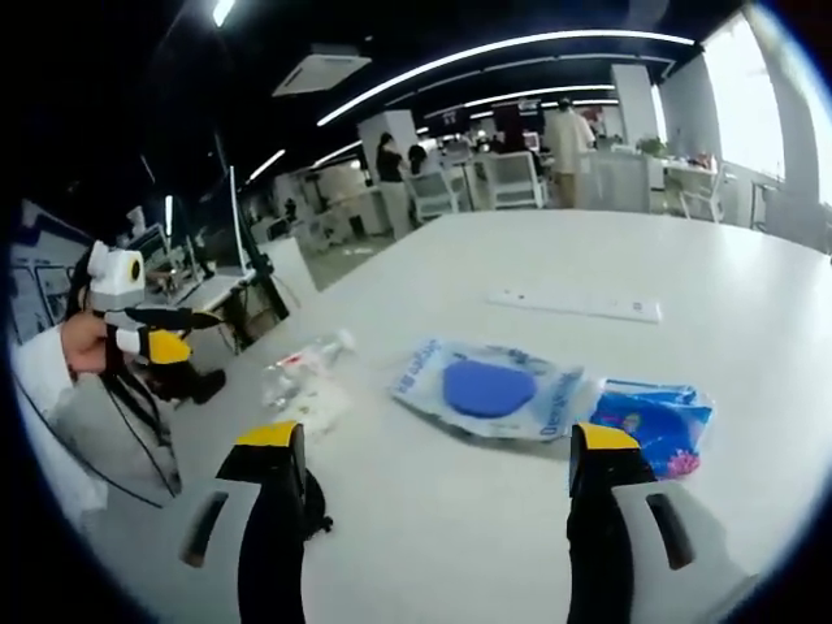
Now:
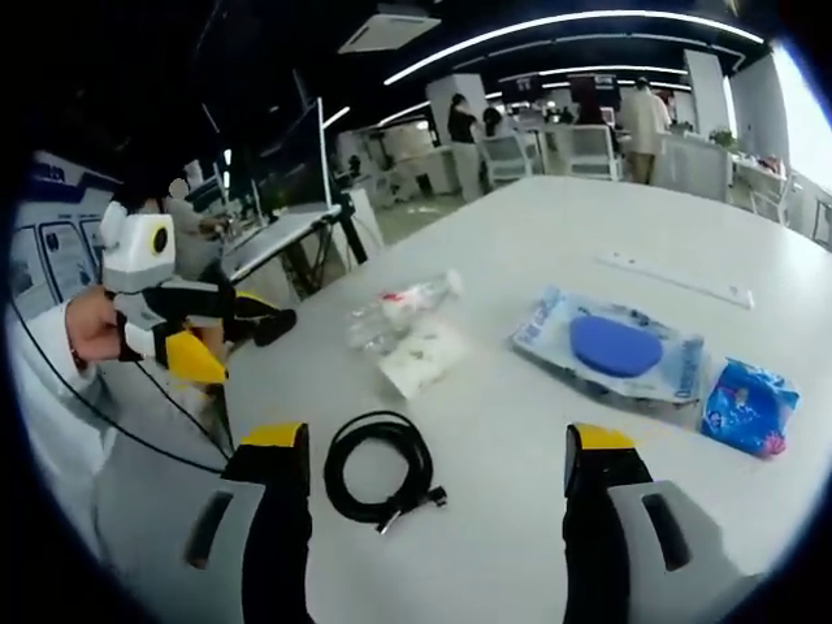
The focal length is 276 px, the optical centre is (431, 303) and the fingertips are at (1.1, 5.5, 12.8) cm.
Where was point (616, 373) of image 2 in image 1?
[485, 415]
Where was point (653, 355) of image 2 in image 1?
[525, 393]
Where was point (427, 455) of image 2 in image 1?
[320, 493]
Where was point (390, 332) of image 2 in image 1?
[288, 390]
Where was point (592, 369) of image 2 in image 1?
[460, 414]
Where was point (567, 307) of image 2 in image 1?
[443, 355]
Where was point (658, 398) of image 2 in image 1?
[522, 437]
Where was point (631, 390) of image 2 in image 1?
[495, 431]
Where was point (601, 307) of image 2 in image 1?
[478, 350]
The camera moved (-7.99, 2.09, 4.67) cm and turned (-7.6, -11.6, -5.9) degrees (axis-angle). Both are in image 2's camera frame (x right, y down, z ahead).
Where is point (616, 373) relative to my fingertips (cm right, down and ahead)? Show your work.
Match in image 1: (485, 415)
Lens distortion: too large to triangulate
Estimated depth ≈ 21.1 cm
Right of the camera ≈ 17.5 cm
Down from the camera ≈ 6.6 cm
From the fingertips = (right, down, depth) - fingertips = (17.5, 6.6, 21.1) - (1.1, 5.5, 12.8) = (16.4, 1.1, 8.3) cm
Between the fingers? no
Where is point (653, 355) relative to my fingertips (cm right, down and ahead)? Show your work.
Match in image 1: (525, 393)
Lens distortion: too large to triangulate
Estimated depth ≈ 20.6 cm
Right of the camera ≈ 22.3 cm
Down from the camera ≈ 5.2 cm
From the fingertips = (right, down, depth) - fingertips = (22.3, 5.2, 20.6) - (1.1, 5.5, 12.8) = (21.2, -0.3, 7.8) cm
Between the fingers? no
